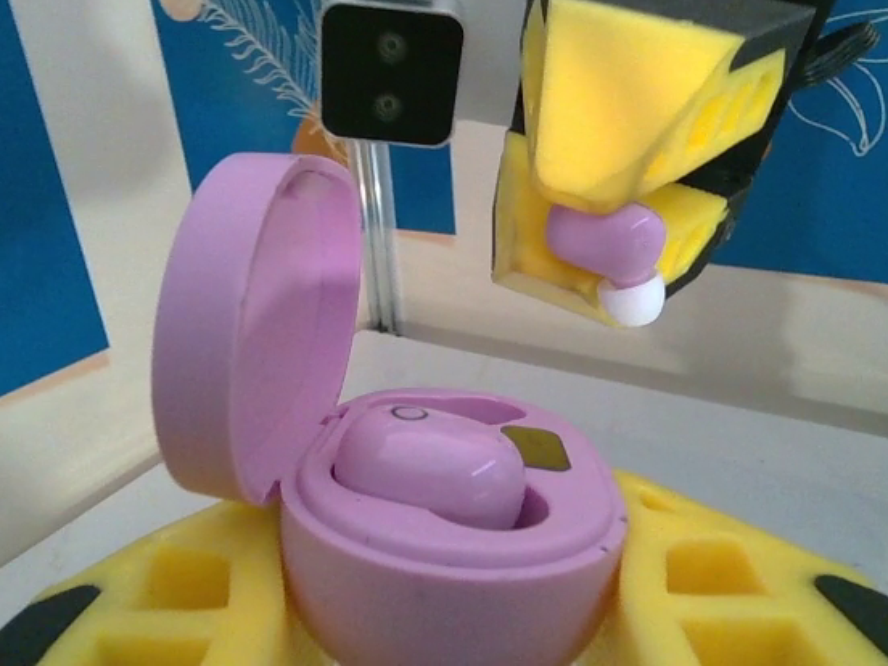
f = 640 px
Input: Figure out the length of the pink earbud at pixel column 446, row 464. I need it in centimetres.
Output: 2.0 cm
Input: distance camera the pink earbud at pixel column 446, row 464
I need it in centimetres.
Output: 6.4 cm
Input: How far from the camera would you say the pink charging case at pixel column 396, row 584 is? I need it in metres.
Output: 0.056 m
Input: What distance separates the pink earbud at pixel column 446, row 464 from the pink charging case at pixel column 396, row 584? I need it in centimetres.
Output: 1.3 cm
